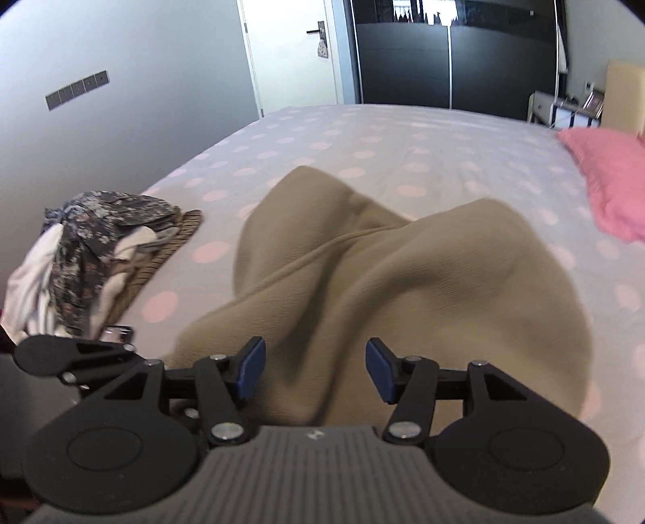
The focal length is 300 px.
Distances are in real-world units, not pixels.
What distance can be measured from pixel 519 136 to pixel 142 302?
4.394ft

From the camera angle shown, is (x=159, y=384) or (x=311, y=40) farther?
(x=311, y=40)

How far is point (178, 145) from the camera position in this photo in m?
1.67

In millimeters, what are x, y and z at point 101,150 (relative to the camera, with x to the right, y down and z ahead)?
(-1156, -641, 1173)

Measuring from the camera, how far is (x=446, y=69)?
172.7 cm

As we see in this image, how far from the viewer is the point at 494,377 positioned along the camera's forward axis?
0.251 feet

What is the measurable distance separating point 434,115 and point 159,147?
1540mm

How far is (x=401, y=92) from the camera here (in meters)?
1.98

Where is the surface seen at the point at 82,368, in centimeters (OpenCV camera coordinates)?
(-11.3, 4.5, 10.4)

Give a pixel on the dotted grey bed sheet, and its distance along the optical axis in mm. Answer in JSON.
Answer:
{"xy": [403, 133], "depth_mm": 945}

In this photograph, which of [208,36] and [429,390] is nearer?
[429,390]

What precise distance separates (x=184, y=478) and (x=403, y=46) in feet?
8.19

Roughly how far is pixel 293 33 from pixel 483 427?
2.62 m

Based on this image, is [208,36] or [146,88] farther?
[208,36]

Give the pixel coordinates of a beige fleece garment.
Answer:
(403, 282)

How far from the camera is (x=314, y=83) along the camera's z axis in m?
2.09

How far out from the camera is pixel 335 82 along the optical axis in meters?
2.04

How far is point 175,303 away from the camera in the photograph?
0.43 m

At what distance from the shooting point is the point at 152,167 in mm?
1526
